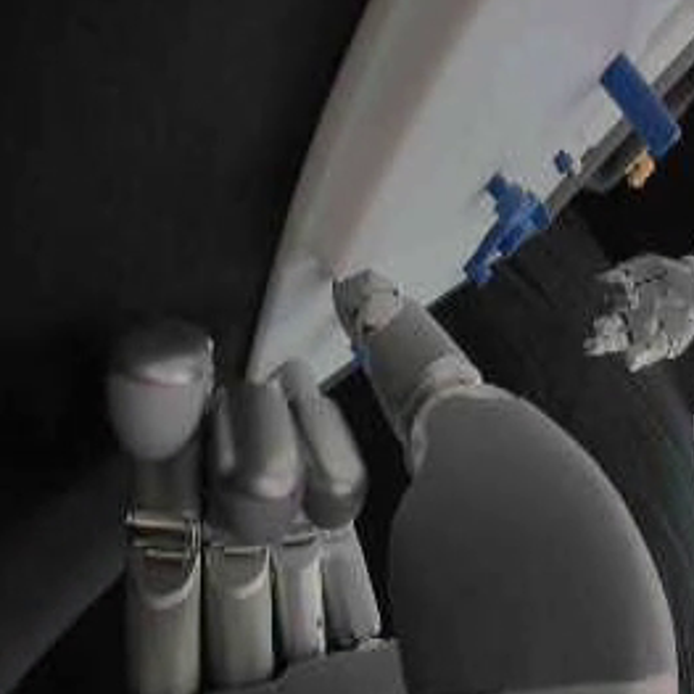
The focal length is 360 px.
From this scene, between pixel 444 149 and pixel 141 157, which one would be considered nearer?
pixel 141 157

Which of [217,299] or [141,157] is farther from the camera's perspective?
[217,299]

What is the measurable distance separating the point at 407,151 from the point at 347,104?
16 millimetres

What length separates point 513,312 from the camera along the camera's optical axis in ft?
4.015

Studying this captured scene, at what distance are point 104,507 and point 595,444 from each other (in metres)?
1.452

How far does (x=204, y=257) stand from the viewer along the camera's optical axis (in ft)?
0.295

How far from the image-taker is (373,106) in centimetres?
7.4

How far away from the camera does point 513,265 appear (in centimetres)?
136.4

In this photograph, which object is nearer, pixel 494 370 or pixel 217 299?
pixel 217 299

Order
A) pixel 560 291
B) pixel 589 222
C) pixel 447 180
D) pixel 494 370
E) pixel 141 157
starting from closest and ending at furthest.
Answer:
pixel 141 157 → pixel 447 180 → pixel 494 370 → pixel 560 291 → pixel 589 222

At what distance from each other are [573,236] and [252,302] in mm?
2359

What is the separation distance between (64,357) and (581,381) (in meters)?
1.559

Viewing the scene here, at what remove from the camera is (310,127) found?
0.085 metres

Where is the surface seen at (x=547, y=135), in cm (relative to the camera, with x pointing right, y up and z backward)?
(9.5, 8.8, -15.2)

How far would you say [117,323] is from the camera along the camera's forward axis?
0.079 m

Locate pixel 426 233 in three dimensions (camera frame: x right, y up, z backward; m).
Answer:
(0.031, 0.037, -0.139)

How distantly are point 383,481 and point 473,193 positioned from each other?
0.651m

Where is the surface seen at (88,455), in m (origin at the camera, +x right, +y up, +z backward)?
(-0.086, -0.024, -0.099)

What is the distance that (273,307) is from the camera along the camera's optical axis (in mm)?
123

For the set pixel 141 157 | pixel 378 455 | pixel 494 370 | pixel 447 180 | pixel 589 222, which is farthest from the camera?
pixel 589 222

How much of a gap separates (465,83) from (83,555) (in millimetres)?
209

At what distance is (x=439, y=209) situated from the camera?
0.128 metres

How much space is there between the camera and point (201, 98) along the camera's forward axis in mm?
58
